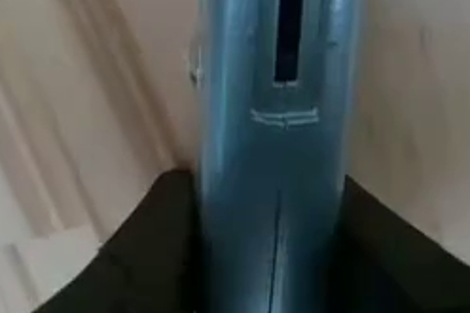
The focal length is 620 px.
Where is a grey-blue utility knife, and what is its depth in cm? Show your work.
Position in the image: (275, 35)
Edge pixels: (200, 85), (351, 94)
Apparent size = √((351 − 200)² + (94 − 85)²) = 151 px
True size ≈ 1.9 cm
Depth = focal length × true size ÷ apparent size = 620 × 1.9 ÷ 151 = 7.8 cm
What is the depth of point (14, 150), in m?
0.107
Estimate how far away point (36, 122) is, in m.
0.105
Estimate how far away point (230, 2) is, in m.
0.073
